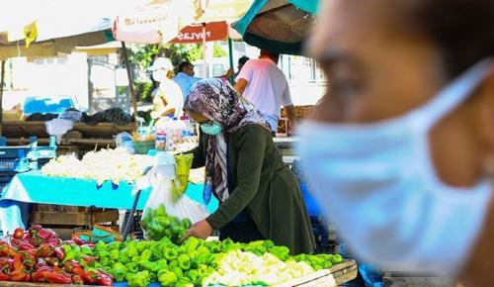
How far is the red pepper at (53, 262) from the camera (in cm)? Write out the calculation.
Endpoints: (44, 259), (60, 263)
True size ≈ 9.4 cm
Size in pixels = √((60 − 44)² + (263 − 259)²) = 16 px
Focal length ≈ 860 px
Depth = focal length × true size / size in pixels = 860 × 9.4 / 16 = 505.2 cm
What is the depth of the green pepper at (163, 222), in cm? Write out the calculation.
Endpoints: (153, 221), (171, 221)
True size ≈ 10.9 cm
Size in pixels = 171 − 153 = 18 px
Depth = focal length × true size / size in pixels = 860 × 10.9 / 18 = 520.8 cm
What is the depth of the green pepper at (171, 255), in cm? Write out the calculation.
Endpoints: (163, 254), (178, 254)
True size ≈ 8.3 cm
Size in pixels = 178 − 163 = 15 px
Depth = focal length × true size / size in pixels = 860 × 8.3 / 15 = 475.9 cm
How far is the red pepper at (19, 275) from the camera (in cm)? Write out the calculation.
Endpoints: (9, 276), (29, 275)
True size ≈ 10.9 cm
Size in pixels = √((29 − 9)² + (276 − 275)²) = 20 px
Depth = focal length × true size / size in pixels = 860 × 10.9 / 20 = 468.7 cm
